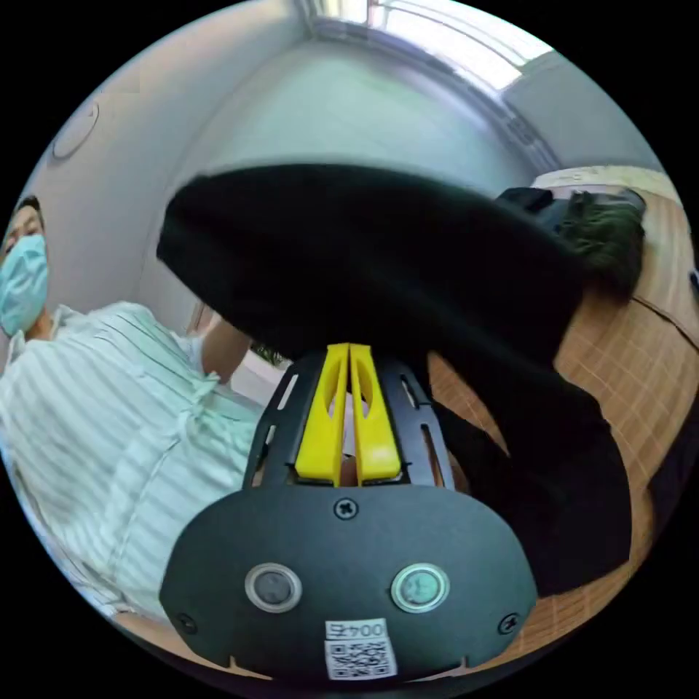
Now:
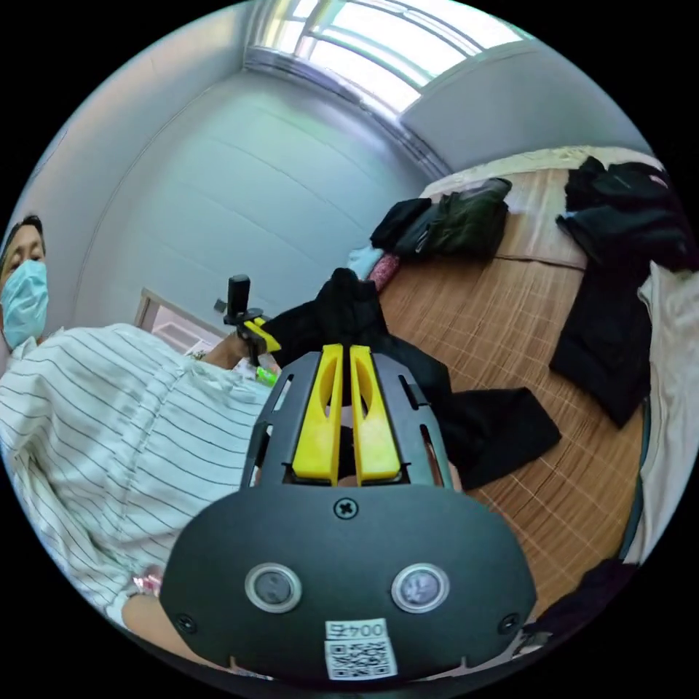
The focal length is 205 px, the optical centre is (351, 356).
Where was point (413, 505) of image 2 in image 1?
on the gripper
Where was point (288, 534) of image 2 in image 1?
on the gripper
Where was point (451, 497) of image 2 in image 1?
on the gripper
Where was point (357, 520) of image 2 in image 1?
on the gripper
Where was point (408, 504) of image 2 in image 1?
on the gripper
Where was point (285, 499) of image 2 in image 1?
on the gripper
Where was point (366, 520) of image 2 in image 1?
on the gripper
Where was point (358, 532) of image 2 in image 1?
on the gripper
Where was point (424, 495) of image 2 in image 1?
on the gripper
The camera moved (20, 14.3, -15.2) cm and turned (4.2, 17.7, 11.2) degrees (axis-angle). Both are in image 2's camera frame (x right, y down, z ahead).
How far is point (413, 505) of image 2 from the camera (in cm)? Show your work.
In image 1: it moves with the camera, so can't triangulate
Depth ~ 4.5 cm
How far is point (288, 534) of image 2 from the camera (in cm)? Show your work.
In image 1: it moves with the camera, so can't triangulate
Depth ~ 3.9 cm
